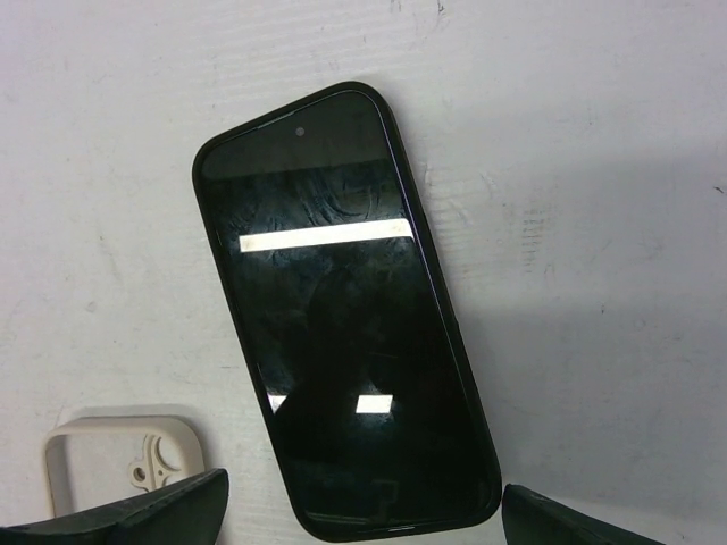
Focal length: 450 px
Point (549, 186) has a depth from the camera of 12.9 cm.
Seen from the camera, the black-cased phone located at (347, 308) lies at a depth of 14.5 cm.
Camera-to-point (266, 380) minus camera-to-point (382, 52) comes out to 3.4 cm.
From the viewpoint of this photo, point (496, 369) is 15.3 cm away.
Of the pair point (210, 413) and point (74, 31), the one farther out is point (210, 413).
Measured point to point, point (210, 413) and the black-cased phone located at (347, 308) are 9.0 cm apart.
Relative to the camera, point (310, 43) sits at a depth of 13.1 cm.
